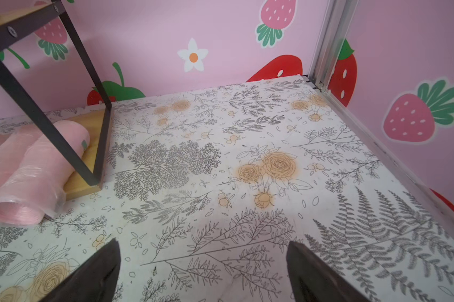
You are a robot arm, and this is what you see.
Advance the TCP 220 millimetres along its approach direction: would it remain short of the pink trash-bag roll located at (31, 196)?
nope

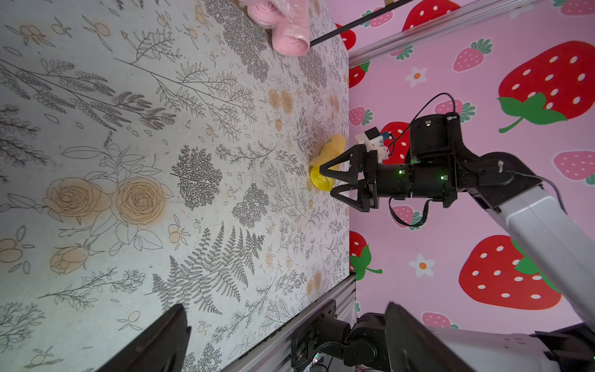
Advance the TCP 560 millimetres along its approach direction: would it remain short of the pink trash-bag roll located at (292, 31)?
nope

